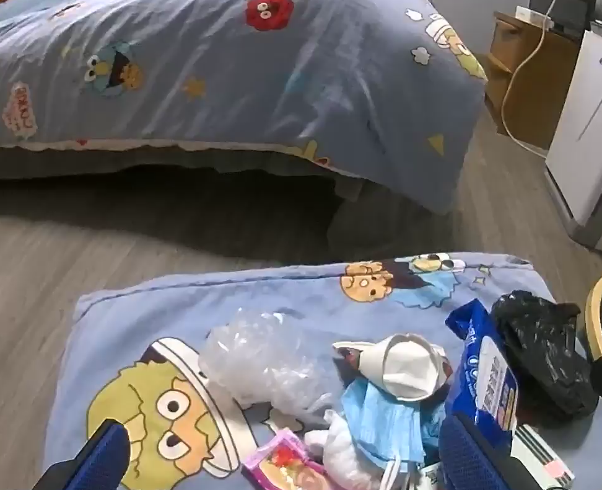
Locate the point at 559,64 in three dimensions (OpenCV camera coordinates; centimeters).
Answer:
(96.7, -73.5, 108.6)

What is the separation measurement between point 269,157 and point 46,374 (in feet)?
1.820

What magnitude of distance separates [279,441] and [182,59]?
61.9 centimetres

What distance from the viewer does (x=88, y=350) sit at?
30.6 centimetres

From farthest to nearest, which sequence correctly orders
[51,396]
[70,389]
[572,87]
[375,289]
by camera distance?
1. [572,87]
2. [51,396]
3. [375,289]
4. [70,389]

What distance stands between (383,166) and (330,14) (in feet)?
0.866

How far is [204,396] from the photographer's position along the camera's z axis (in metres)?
0.286

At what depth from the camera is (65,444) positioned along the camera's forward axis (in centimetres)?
23.8

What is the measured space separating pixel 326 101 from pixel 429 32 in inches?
8.00

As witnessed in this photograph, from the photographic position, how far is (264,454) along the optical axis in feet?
0.799

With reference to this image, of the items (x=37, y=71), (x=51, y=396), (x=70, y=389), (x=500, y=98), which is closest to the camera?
(x=70, y=389)

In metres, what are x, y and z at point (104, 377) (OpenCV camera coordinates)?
(-0.173, 0.111, 0.289)

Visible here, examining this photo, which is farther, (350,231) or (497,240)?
(497,240)

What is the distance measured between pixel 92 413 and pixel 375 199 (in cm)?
57.6

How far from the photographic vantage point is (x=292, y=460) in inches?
9.36

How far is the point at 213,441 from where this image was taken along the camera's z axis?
256mm

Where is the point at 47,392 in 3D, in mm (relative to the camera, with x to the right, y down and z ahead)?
(-424, 227, 497)

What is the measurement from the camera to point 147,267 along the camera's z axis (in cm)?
71.5

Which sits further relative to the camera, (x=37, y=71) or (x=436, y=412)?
(x=37, y=71)

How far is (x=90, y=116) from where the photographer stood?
686 mm

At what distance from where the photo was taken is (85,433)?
0.248 m

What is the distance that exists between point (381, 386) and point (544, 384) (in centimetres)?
14.1
